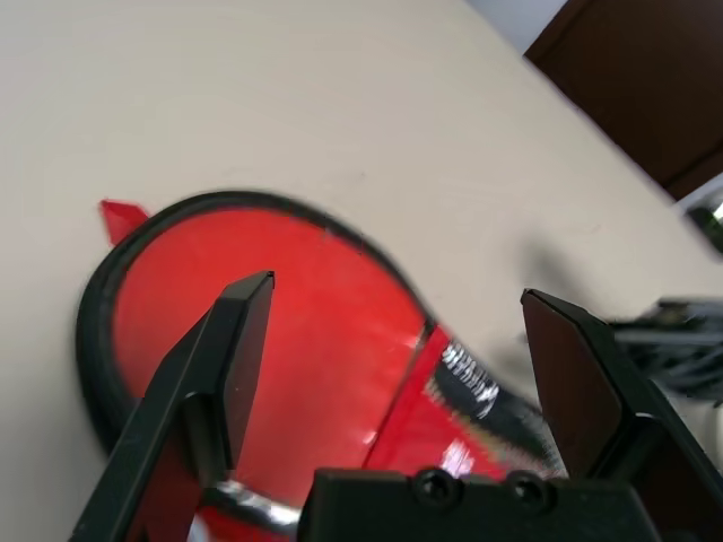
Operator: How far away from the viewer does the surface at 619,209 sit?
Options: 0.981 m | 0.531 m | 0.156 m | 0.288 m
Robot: 0.531 m
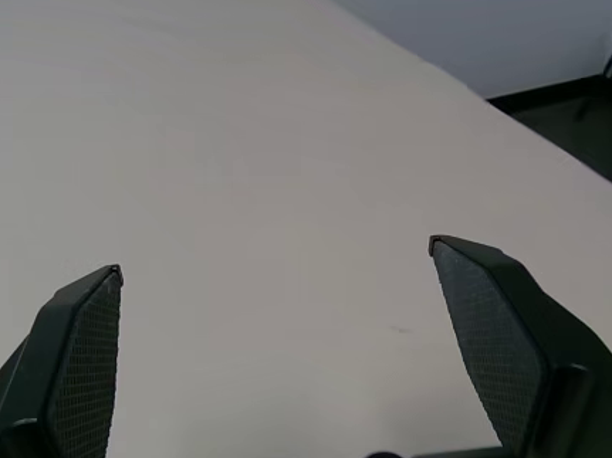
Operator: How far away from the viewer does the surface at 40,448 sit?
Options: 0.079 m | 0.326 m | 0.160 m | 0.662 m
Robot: 0.079 m
